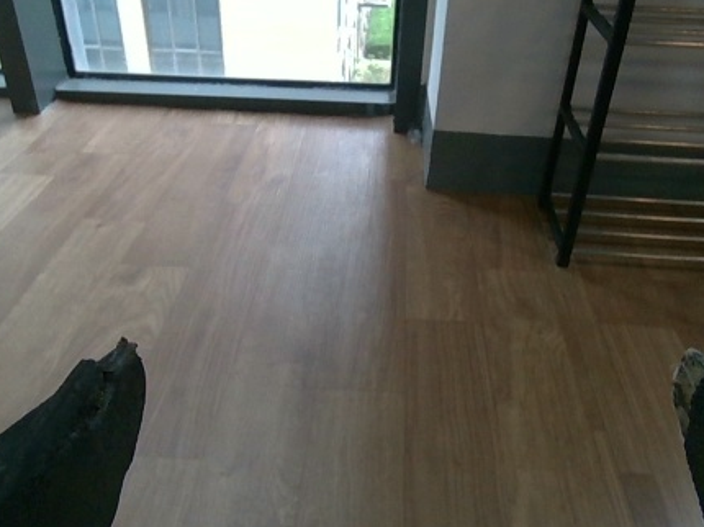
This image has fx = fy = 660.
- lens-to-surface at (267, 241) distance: 103.7 centimetres
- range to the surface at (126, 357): 9.4 centimetres
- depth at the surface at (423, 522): 64.7 centimetres
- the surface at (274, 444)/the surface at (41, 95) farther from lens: The surface at (41, 95)
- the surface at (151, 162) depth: 126.4 centimetres
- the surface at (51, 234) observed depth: 104.8 centimetres
